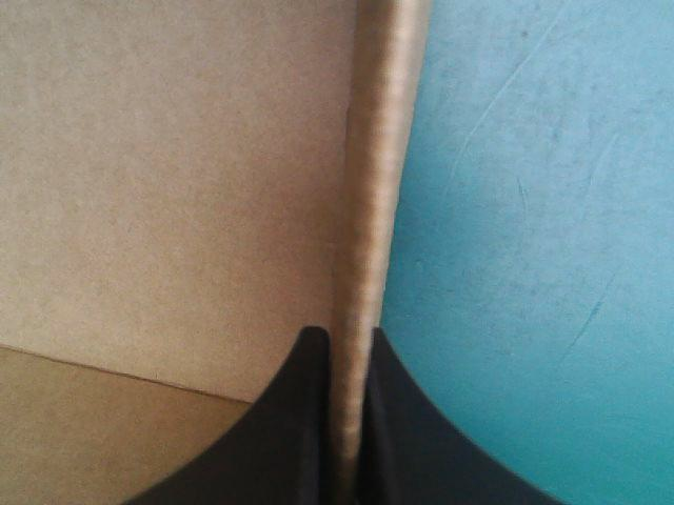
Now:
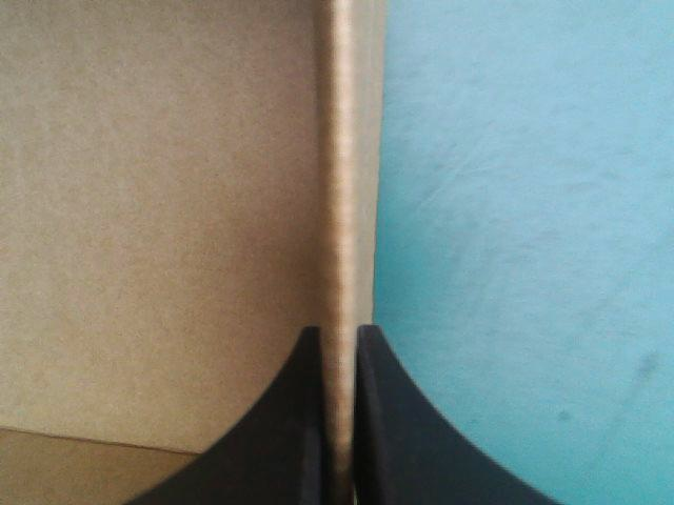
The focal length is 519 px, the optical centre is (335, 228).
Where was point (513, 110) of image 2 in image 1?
out of view
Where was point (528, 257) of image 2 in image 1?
[643, 124]
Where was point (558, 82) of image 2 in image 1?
out of view
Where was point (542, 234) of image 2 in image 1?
[660, 95]
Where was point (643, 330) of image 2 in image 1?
out of view
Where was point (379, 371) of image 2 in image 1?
on the gripper
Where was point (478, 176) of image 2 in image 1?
[581, 35]
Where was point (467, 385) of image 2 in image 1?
[576, 274]
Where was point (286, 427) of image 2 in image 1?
on the gripper
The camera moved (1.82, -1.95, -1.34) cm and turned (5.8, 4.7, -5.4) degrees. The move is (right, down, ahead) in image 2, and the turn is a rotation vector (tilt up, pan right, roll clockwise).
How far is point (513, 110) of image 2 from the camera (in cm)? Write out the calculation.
In image 1: out of view, so can't triangulate
Depth by eye ≈ 20.3 cm
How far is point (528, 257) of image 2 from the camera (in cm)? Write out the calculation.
In image 1: (643, 124)
Lens distortion: small
Corrected for the turn = (643, 124) rotated by (-5.8, -4.7, 5.4) degrees = (590, 207)
Disparity in x = 590 − 528 = 62 px
Pixels from centre = 590 − 335 = 255 px
Depth = (focal length × move right − pixels from centre × move ahead) / disparity = (519 × 1.82 − 255 × (-1.34)) / 62 = (944.58 − (-341.7)) / 62 = 1286.28 / 62 = 20.7 cm
